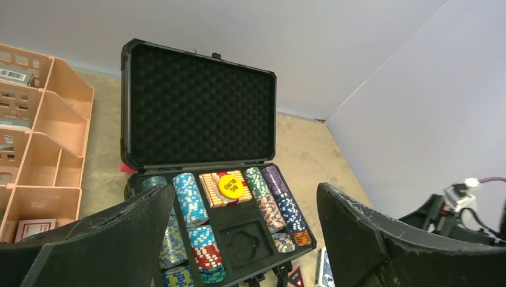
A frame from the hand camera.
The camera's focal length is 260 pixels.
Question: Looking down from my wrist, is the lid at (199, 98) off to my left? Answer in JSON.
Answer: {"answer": true}

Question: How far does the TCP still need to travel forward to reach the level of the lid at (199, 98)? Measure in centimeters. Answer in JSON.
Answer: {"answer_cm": 32.5}

